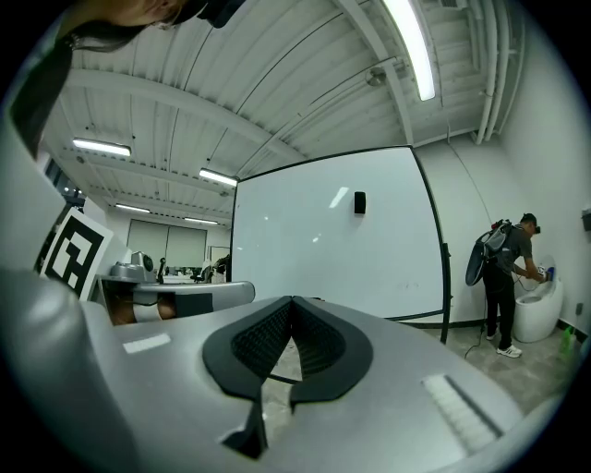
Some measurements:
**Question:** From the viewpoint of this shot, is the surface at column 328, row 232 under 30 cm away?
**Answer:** no

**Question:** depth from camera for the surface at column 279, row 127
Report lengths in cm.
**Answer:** 156.4 cm

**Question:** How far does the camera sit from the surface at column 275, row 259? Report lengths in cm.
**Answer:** 70.8 cm

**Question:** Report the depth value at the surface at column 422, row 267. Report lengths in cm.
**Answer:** 45.5 cm

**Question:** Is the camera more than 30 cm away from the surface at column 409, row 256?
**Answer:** yes

